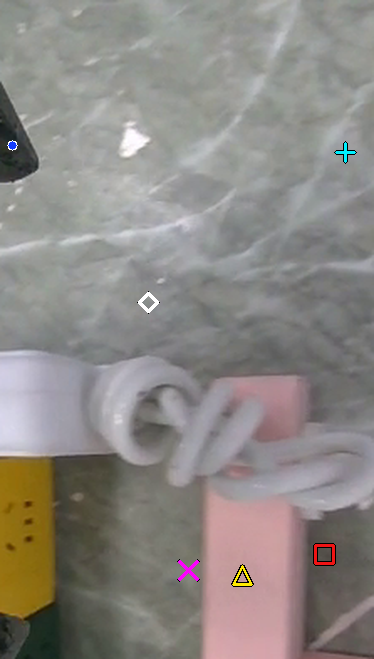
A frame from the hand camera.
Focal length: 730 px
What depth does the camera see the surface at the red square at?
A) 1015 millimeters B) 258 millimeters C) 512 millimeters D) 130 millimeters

B)

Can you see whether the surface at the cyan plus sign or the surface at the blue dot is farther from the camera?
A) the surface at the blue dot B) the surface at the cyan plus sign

B)

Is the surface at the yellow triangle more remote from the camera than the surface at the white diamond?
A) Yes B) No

B)

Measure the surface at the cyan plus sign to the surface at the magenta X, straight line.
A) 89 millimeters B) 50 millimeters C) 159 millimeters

C)

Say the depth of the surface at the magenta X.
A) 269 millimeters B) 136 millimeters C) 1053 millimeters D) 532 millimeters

A)

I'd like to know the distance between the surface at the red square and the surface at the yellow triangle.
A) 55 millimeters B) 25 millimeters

A)

